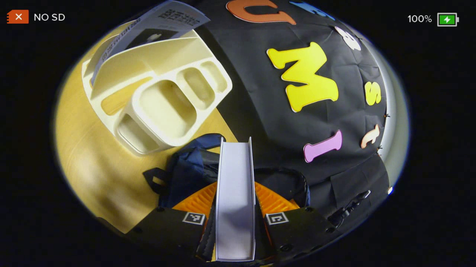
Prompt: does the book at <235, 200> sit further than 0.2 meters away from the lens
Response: no

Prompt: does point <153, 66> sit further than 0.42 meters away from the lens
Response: no

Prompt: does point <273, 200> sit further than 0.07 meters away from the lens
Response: yes

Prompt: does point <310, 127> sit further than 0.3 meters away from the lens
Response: yes

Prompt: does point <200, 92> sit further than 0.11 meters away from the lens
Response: yes

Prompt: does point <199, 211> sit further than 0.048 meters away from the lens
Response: yes

